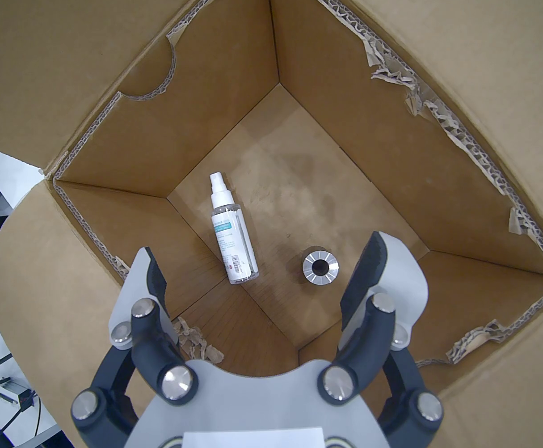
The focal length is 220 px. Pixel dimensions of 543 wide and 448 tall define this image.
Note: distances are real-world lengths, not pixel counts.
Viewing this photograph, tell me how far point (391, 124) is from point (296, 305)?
0.23 metres

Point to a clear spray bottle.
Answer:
(232,231)

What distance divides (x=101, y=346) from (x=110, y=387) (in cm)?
10.5

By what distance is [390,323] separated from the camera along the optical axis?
6.7cm

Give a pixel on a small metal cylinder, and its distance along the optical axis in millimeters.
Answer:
(319,267), 242 millimeters

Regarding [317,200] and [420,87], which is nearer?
[420,87]

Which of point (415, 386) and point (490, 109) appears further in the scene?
point (490, 109)

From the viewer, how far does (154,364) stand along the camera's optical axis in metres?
0.06

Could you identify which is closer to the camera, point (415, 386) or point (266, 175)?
point (415, 386)

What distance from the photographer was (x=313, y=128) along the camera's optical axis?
283 millimetres

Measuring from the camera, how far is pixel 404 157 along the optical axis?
0.607 ft

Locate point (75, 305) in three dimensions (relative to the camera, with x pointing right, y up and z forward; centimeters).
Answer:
(-14.0, -5.9, 14.5)

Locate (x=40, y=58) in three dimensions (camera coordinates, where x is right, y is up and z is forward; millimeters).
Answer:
(-132, 96, 108)

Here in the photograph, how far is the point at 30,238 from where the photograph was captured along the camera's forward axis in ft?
0.49

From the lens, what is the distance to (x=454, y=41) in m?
0.11

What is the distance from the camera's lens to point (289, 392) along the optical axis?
0.195ft

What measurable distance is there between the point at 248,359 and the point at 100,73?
9.86 inches

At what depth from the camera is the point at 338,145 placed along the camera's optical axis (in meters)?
0.28

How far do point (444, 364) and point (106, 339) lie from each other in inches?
9.29
